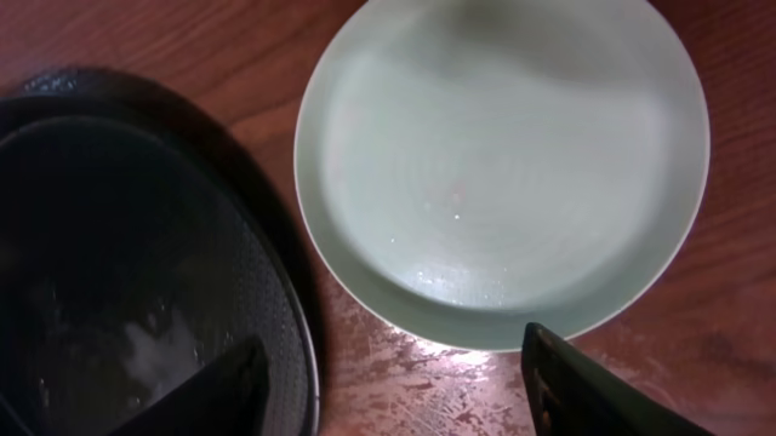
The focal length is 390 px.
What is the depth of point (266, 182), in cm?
24.4
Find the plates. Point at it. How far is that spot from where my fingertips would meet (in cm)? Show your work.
Where the fingertips would meet: at (383, 360), depth ≈ 9.5 cm
Plates: at (503, 171), depth ≈ 20.4 cm
Forward = object depth − fingertip depth = 20.4 − 9.5 = 10.9 cm
Right of the fingertips ≈ 6.2 cm
Down from the fingertips ≈ -5.8 cm
Straight-line distance = √(forward² + right² + down²) = √(10.9² + 6.2² + (-5.8)²) = 13.8 cm
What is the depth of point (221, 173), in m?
0.249
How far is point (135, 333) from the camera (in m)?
0.296
